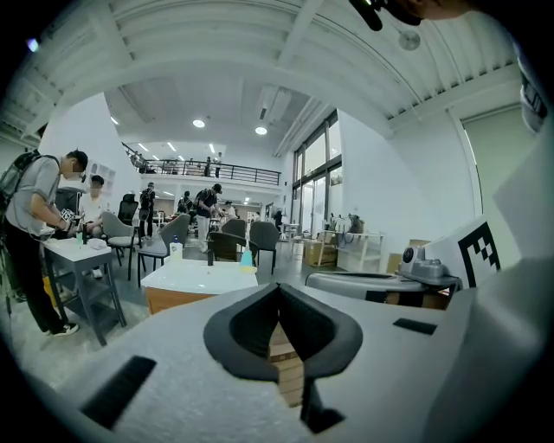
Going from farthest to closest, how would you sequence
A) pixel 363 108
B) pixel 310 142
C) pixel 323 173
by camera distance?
pixel 310 142 > pixel 323 173 > pixel 363 108

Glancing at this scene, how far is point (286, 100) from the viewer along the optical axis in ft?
11.934

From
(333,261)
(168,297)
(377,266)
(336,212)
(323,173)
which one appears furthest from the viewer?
(323,173)

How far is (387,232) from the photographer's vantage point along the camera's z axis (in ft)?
5.556

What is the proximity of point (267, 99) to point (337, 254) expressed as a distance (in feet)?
17.123

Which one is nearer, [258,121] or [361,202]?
[361,202]

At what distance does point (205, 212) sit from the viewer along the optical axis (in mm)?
2559

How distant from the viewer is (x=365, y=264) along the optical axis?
182.1 centimetres

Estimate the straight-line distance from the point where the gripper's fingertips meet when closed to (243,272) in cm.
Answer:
77.2

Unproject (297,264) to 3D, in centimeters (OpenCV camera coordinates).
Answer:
(40.7, 94.7, 252.1)

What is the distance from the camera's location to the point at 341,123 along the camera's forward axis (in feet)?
8.702

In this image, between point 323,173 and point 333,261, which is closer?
point 333,261

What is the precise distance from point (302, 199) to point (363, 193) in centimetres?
292.6

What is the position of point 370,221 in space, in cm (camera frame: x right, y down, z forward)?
(165.6, 7.8, 201.0)

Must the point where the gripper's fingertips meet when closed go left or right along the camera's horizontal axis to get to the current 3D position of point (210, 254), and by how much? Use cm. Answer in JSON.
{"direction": "left", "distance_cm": 46.3}

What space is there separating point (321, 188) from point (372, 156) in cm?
211.3

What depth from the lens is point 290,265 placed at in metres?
2.467

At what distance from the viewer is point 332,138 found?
3.545 metres

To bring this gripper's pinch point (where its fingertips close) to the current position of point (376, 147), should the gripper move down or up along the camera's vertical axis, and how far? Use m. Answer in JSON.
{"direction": "up", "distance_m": 1.317}

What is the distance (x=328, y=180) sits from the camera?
3.681 meters

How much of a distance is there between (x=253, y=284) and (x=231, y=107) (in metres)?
6.396

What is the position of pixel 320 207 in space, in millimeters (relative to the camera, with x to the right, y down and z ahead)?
(1380, -328, 3996)

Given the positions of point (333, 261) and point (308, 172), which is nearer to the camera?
point (333, 261)

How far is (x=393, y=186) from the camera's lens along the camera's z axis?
1610mm

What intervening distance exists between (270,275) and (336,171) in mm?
3221

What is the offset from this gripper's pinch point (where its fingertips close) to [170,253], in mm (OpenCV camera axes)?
(-734, 197, 619)

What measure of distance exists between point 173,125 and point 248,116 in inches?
149.16
